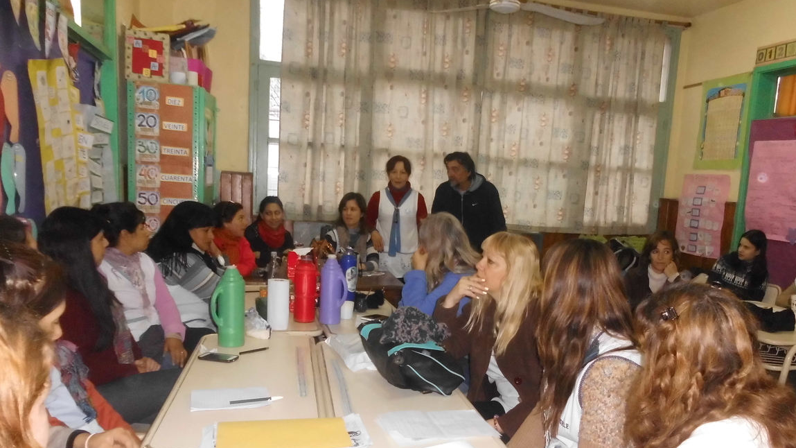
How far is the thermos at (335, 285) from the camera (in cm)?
303.9
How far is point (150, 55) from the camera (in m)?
4.79
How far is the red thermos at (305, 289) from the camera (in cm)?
321.6
